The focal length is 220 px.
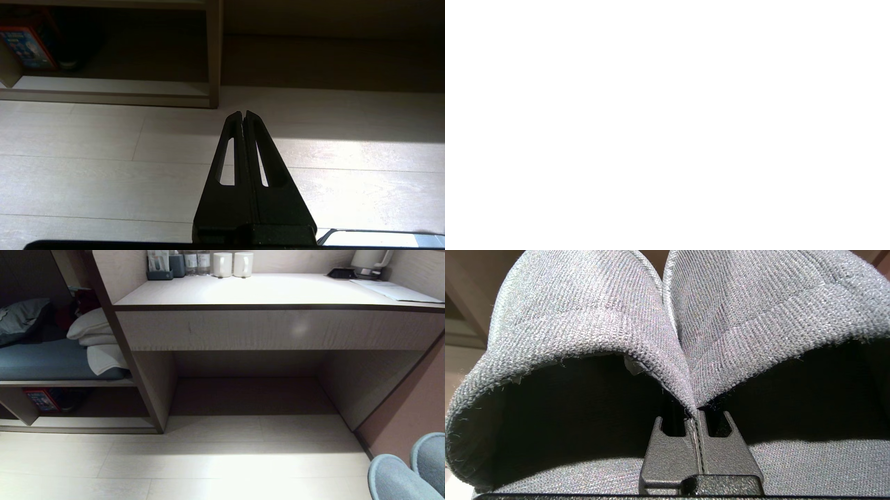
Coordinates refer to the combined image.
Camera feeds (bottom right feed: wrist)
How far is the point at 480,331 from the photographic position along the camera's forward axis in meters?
0.828

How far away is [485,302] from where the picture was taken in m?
0.803

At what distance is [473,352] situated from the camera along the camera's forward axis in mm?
879
